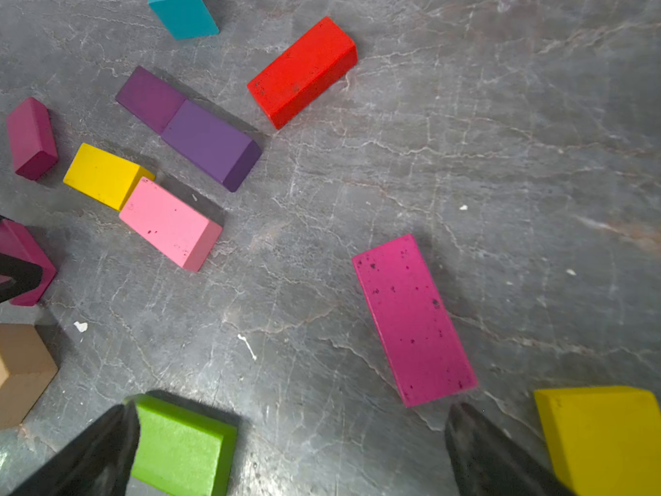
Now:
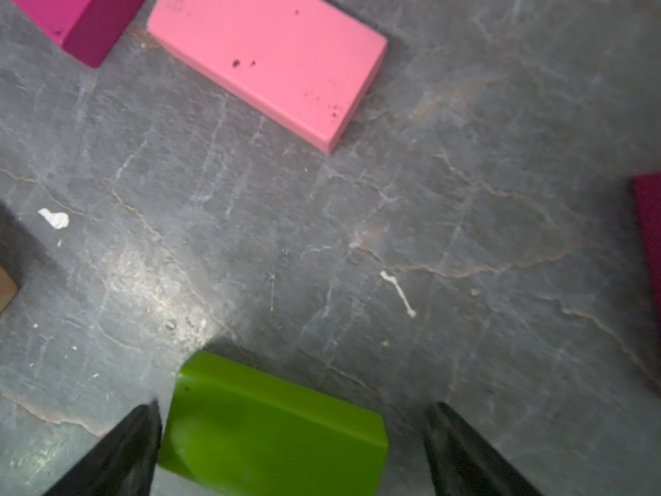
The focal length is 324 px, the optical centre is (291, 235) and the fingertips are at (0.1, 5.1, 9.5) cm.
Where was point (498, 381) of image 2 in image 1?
[304, 396]
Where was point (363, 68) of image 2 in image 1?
[199, 232]
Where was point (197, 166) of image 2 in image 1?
[150, 288]
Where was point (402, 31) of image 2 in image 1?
[242, 208]
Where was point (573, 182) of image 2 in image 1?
[328, 271]
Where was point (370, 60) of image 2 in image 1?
[202, 228]
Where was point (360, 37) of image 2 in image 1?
[198, 219]
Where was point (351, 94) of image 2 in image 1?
[192, 245]
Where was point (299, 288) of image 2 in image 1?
[197, 350]
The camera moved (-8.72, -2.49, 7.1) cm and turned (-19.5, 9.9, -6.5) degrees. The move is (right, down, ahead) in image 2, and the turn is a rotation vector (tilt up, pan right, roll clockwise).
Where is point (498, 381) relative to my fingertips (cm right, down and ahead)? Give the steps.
In image 1: (304, 396)
Lens distortion: small
With the camera's turn undone = (304, 396) rotated by (19.5, -9.9, 6.5) degrees = (238, 273)
Parallax in x = 238 − 498 = -260 px
Pixels from centre = 238 − 291 = -53 px
Depth = (focal length × move right − pixels from centre × move ahead) ÷ parallax = (324 × (-8.72) − (-53) × 7.1) ÷ (-260) = (-2825.28 − (-376.3)) ÷ (-260) = -2448.98 ÷ (-260) = 9.4 cm
Right of the camera ≈ 6.0 cm
Down from the camera ≈ 4.0 cm
Offset = (right, down, depth) − fingertips = (6.0, 4.0, 9.4) − (0.1, 5.1, 9.5) = (5.9, -1.1, -0.1) cm
Between the fingers? no
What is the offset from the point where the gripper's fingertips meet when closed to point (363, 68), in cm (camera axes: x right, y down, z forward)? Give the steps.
In image 1: (199, 232)
Lens distortion: small
With the camera's turn undone = (199, 232) rotated by (19.5, -9.9, 6.5) degrees = (133, 96)
Parallax in x = 133 − 363 = -230 px
Pixels from centre = 133 − 291 = -158 px
Depth = (focal length × move right − pixels from centre × move ahead) ÷ parallax = (324 × (-8.72) − (-158) × 7.1) ÷ (-230) = (-2825.28 − (-1121.8)) ÷ (-230) = -1703.48 ÷ (-230) = 7.4 cm
Right of the camera ≈ 1.7 cm
Down from the camera ≈ -3.6 cm
Offset = (right, down, depth) − fingertips = (1.7, -3.6, 7.4) − (0.1, 5.1, 9.5) = (1.6, -8.7, -2.1) cm
Between the fingers? no
